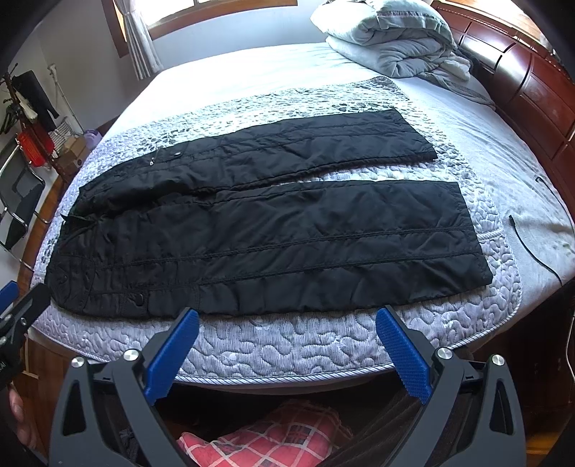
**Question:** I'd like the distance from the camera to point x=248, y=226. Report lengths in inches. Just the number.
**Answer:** 12.7

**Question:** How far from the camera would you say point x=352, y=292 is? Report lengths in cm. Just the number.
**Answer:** 27.5

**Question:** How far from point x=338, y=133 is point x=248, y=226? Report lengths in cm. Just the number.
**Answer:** 30.6

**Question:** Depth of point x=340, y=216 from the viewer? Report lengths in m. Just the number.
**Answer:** 0.323

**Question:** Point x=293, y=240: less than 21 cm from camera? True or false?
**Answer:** false

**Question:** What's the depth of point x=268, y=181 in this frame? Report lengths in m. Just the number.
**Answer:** 0.373

